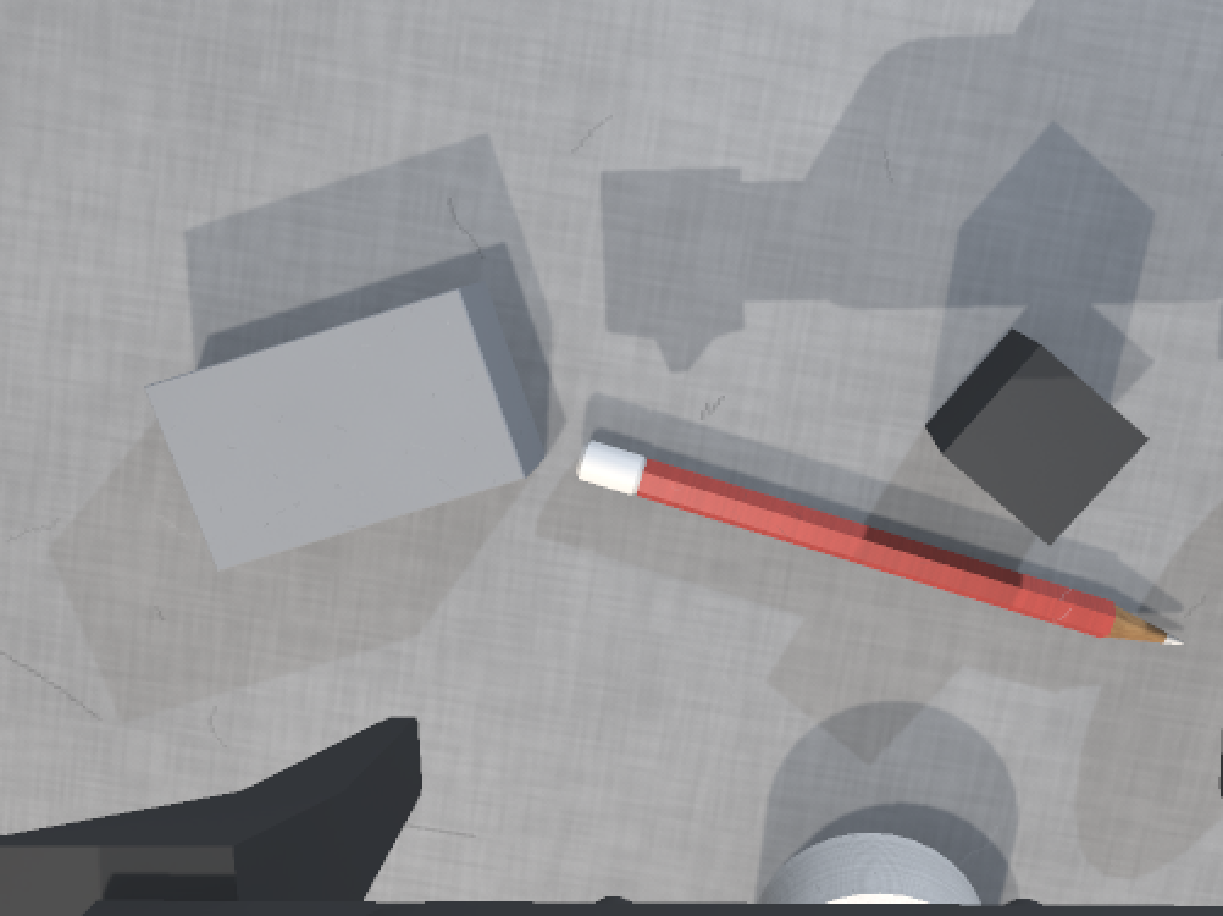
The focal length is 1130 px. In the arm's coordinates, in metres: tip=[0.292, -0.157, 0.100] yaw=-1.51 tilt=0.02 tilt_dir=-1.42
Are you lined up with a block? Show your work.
Block: at (1033, 436)
Going straight down, the gripper lands at: (803, 537)
Gap right in the image ≈ 0.044 m
Gap up in the image ≈ 0.025 m
Image right, in the arm's axes = (cos(yaw), sin(yaw)) = (cos(-1.51), sin(-1.51)) = (0.061, -0.998)
Image up, in the arm's axes = (-sin(yaw), cos(yaw)) = (0.998, 0.061)
Move = gap right × image right + gap up × image up = 0.044 × (0.061, -0.998) + 0.025 × (0.998, 0.061) = (0.028, -0.042) m
Target = tip + move = (0.292, -0.157) + (0.028, -0.042) = (0.320, -0.199) m
Distance to move = √(0.028² + (-0.042)²) = 0.050 m
Lined up (within 0.02 m)? 0.050 ≥ 0.02, so no
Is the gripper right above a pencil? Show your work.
Pencil: at (862, 543)
Going straight down, the gripper lands at: (803, 537)
Gap right in the image ≈ 0.012 m
Gap up in the image ≈ -0.002 m
Image right, in the arm's axes = (cos(yaw), sin(yaw)) = (cos(-1.51), sin(-1.51)) = (0.061, -0.998)
Image up, in the arm's axes = (-sin(yaw), cos(yaw)) = (0.998, 0.061)
Move = gap right × image right + gap up × image up = 0.012 × (0.061, -0.998) + (-0.002) × (0.998, 0.061) = (-0.001, -0.012) m
Target = tip + move = (0.292, -0.157) + (-0.001, -0.012) = (0.291, -0.169) m
Distance to move = √((-0.001)² + (-0.012)²) = 0.012 m
Lined up (within 0.02 m)? 0.012 < 0.02, so yes
